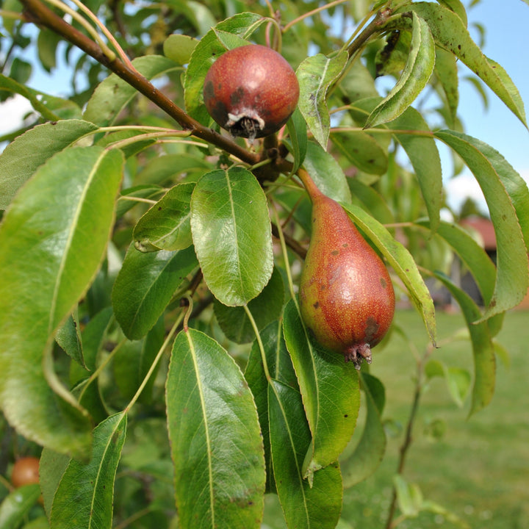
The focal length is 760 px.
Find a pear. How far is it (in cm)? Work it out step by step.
Location: (343, 283)
Endpoints: (305, 172), (359, 367)
Span in pixels = sqrt((359 - 305)^2 + (367 - 172)^2) = 202 px
Actual span: about 7.0 cm
Distance from the camera = focal length * actual span / span in pixels = 760 * 7.0 / 202 = 26.3 cm
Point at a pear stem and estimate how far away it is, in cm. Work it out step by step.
Location: (309, 184)
Endpoints: (299, 169), (317, 197)
Span in pixels = sqrt((317 - 299)^2 + (197 - 169)^2) = 33 px
Actual span: about 1.3 cm
Distance from the camera = focal length * actual span / span in pixels = 760 * 1.3 / 33 = 29.9 cm
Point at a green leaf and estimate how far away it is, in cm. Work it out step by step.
Location: (213, 437)
Endpoints: (194, 330), (231, 528)
Span in pixels = sqrt((231 - 194)^2 + (528 - 330)^2) = 201 px
Actual span: about 6.8 cm
Distance from the camera = focal length * actual span / span in pixels = 760 * 6.8 / 201 = 25.7 cm
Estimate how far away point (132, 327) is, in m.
0.304
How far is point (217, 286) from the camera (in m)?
0.259
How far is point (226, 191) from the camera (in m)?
0.276
